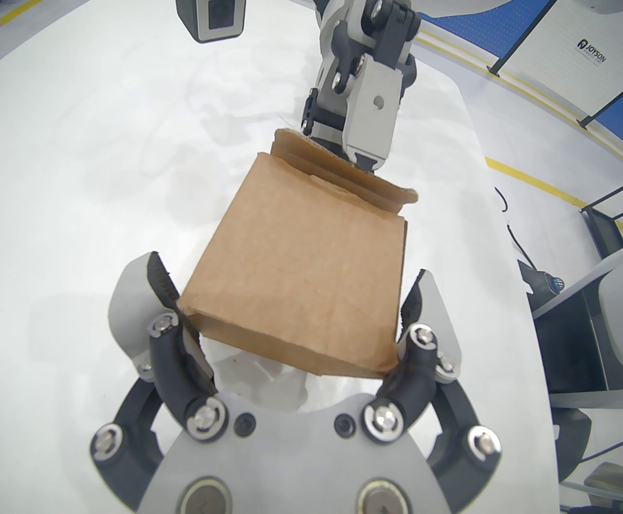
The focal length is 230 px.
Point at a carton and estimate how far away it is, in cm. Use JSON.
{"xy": [302, 244], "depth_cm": 9.7}
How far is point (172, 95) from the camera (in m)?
0.221
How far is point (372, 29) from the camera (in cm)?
10.9
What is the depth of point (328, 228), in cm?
10.4
